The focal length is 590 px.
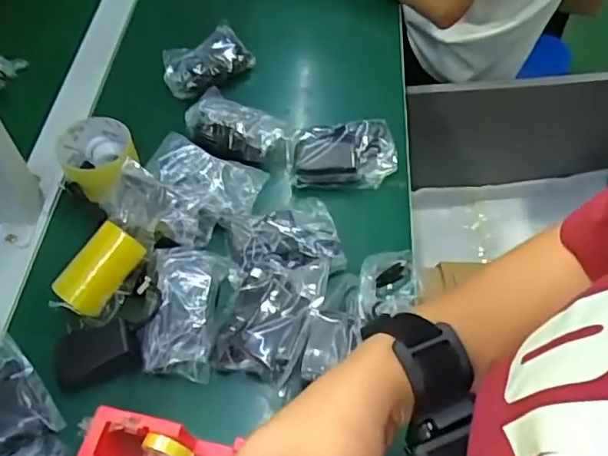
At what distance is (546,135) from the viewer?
102.4cm

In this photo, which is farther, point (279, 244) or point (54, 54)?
point (54, 54)

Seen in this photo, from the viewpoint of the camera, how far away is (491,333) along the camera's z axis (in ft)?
1.019

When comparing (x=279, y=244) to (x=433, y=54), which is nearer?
(x=279, y=244)

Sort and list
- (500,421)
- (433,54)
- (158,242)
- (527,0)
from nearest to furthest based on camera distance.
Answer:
1. (500,421)
2. (158,242)
3. (527,0)
4. (433,54)

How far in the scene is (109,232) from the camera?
0.560m

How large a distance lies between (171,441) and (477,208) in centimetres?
86.9

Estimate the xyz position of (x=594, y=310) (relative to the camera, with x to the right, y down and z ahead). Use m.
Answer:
(0.108, 0.031, 0.217)

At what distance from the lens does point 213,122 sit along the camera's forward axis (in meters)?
0.696

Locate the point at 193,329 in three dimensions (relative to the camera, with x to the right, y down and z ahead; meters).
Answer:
(-0.100, 0.092, 0.529)

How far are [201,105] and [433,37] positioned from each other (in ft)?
1.818

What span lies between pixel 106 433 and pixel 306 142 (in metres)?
0.381

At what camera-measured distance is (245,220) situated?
0.604 meters

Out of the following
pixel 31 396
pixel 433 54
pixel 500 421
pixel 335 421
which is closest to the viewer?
pixel 500 421

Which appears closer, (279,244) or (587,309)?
(587,309)

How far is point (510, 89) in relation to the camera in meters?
0.925

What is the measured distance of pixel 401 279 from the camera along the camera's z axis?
55.1 cm

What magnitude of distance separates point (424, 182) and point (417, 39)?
0.886ft

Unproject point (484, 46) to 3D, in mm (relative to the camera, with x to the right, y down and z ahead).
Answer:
(323, -324, 1045)

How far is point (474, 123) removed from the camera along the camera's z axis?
3.236 ft

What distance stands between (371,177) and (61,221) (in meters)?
0.342

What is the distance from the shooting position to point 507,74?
111.7cm

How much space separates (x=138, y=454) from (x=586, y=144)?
92.4 centimetres
